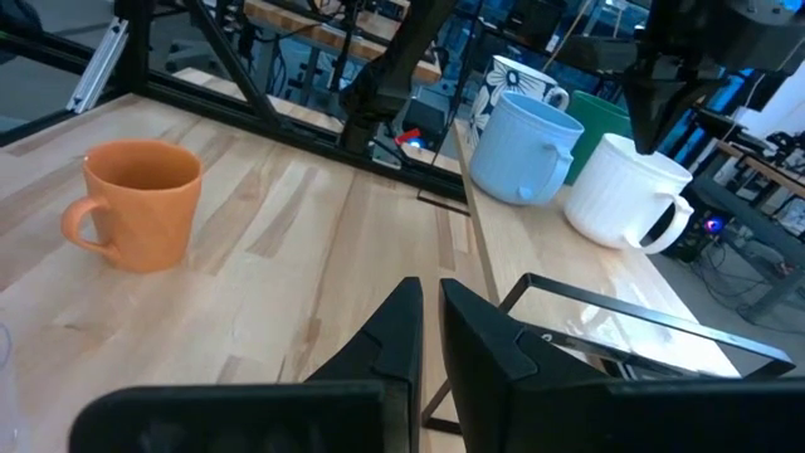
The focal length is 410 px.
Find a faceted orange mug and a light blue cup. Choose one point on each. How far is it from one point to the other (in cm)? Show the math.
Faceted orange mug: at (141, 171), depth: about 37.4 cm
Light blue cup: at (521, 161), depth: about 37.3 cm
Offset in the image plane: about 34.9 cm
Depth offset = 37.4 - 37.3 = 0.1 cm
Total distance = sqrt(offset in the image plane^2 + depth offset^2) = sqrt(34.9^2 + 0.1^2) = 34.9 cm
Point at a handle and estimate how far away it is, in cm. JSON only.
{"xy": [88, 203], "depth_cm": 30.6}
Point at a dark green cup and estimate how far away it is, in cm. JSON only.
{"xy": [601, 117], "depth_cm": 46.7}
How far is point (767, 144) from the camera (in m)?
3.294
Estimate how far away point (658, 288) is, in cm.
37.0
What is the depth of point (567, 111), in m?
0.493
